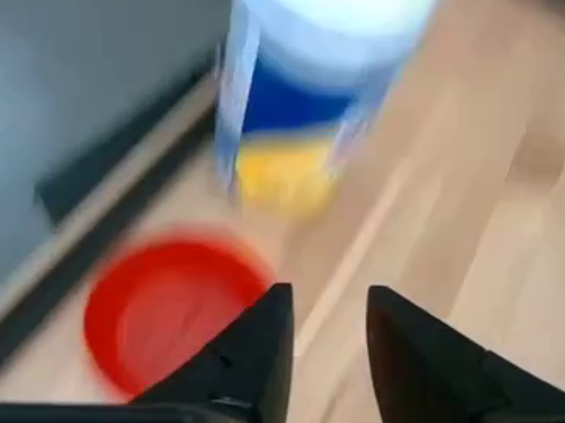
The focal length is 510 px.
Tell me how far into the scene the spot at (467, 285) sits, measured from the camera. Measure in cm. Just the number.
Answer:
41.4
How far does the camera sit from the red bowl at pixel (168, 314) in cm? Just the number.
Answer:
35.2
What is the direct line distance between the spot at (304, 263) and the red bowl at pixel (168, 314) in cm? Just the number.
Answer:
11.0
Checking: how far is the spot at (318, 128) from my camera right now in cm? Just the number.
Answer:
30.1
The spot at (55, 53) is it farther from camera than the spot at (540, 50)? Write 1 for yes and 0 for no.
Answer:
1
Camera-to-spot at (463, 176) range in cm? Just the number.
Answer:
47.1
Is the camera closer to the spot at (416, 14) than to the spot at (304, 263)? Write 1 for yes and 0 for no.
Answer:
1
